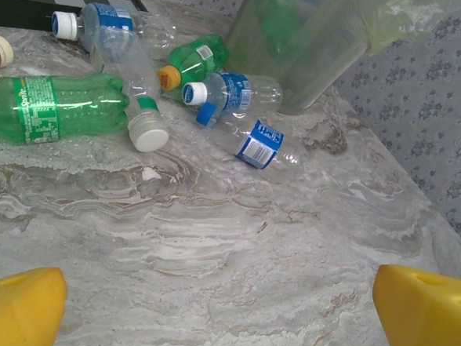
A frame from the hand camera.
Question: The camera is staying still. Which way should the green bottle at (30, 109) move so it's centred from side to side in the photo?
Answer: right

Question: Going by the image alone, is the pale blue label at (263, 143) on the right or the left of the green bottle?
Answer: right

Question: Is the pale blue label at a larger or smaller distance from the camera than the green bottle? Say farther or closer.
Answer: farther

